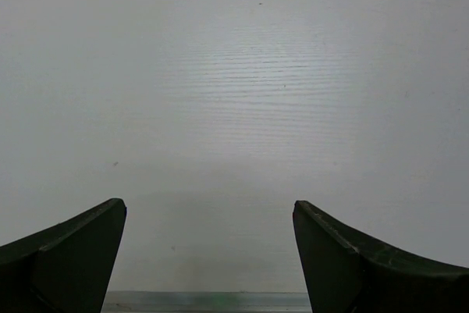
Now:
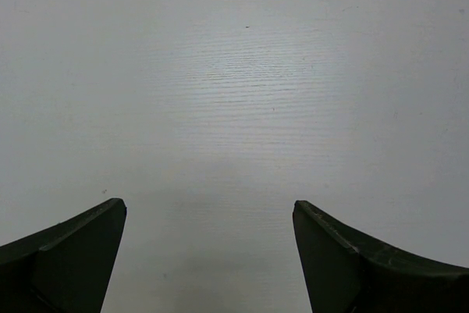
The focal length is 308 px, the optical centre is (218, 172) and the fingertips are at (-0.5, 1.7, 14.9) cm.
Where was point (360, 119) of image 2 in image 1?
[370, 98]
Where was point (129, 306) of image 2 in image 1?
[136, 279]
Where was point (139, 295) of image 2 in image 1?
[146, 268]
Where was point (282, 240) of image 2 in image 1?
[286, 228]
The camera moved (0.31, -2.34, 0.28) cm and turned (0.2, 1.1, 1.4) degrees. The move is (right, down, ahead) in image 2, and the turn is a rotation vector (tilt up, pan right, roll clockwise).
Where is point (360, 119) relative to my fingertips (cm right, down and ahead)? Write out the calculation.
In image 1: (370, 98)
Lens distortion: small
With the camera's turn undone = (370, 98) rotated by (-0.2, -1.1, -1.4) degrees = (361, 96)
Parallax in y = 96 - 119 = -23 px
Pixels from centre = 96 - 172 = -76 px
Depth = (focal length × move down - pixels from centre × move ahead) / parallax = (308 × (-2.34) - (-76) × 0.28) / (-23) = (-720.72 - (-21.28)) / (-23) = -699.44 / (-23) = 30.4 cm
Right of the camera ≈ 14.2 cm
Down from the camera ≈ -5.2 cm
From the fingertips = (right, down, depth) - fingertips = (14.2, -5.2, 30.4) - (-0.5, 1.7, 14.9) = (14.7, -6.9, 15.5) cm
Between the fingers? no
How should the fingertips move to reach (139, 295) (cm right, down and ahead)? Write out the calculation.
In image 1: (146, 268)
Lens distortion: small
With the camera's turn undone = (146, 268) rotated by (-0.2, -1.1, -1.4) degrees = (142, 271)
Parallax in y = 271 - 295 = -24 px
Pixels from centre = 271 - 172 = 99 px
Depth = (focal length × move down - pixels from centre × move ahead) / parallax = (308 × (-2.34) - 99 × 0.28) / (-24) = (-720.72 - 27.72) / (-24) = -748.44 / (-24) = 31.2 cm
Right of the camera ≈ -8.1 cm
Down from the camera ≈ 12.6 cm
From the fingertips = (right, down, depth) - fingertips = (-8.1, 12.6, 31.2) - (-0.5, 1.7, 14.9) = (-7.6, 10.9, 16.3) cm
Between the fingers? no
